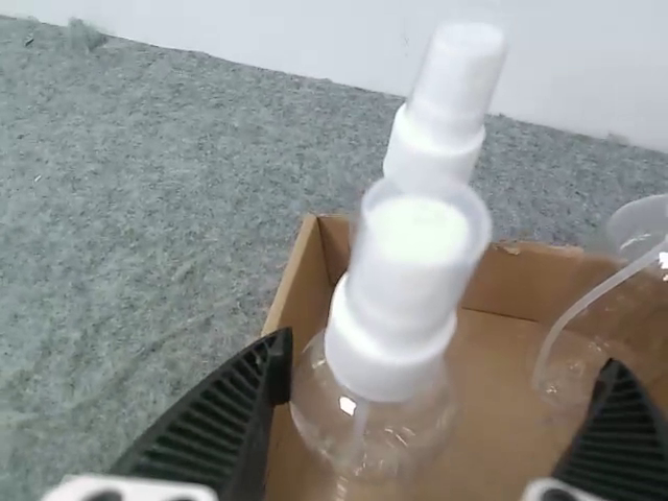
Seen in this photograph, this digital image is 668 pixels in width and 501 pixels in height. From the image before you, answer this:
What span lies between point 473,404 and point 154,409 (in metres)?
0.154

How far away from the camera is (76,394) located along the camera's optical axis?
0.234m

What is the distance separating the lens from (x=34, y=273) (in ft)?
0.909

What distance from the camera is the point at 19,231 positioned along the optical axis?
0.294 meters

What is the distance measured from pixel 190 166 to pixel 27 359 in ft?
0.492

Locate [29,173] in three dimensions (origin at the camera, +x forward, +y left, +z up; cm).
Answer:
(31.9, 21.2, 5.3)

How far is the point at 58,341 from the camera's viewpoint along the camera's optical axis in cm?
25.2

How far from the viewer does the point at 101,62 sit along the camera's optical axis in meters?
0.385

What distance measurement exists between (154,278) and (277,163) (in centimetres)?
11.0

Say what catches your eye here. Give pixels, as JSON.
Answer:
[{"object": "standing bottle", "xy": [397, 291]}]

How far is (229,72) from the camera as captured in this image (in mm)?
373

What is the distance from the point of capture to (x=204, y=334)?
25.1cm

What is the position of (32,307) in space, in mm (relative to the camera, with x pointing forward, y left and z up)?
(263, 173, -31)

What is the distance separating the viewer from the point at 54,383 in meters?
0.238

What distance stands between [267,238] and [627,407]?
0.225 metres

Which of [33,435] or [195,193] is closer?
[33,435]

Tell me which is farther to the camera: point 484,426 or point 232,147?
point 232,147
